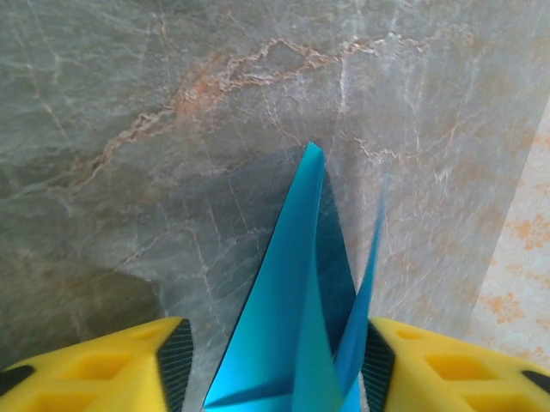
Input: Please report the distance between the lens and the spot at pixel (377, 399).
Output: approximately 78 mm
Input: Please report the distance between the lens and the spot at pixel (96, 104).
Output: approximately 68 mm
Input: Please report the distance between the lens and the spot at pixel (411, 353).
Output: approximately 69 mm
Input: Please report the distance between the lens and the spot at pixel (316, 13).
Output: approximately 104 mm
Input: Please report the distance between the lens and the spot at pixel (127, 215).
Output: approximately 80 mm
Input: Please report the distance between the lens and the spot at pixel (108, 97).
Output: approximately 69 mm
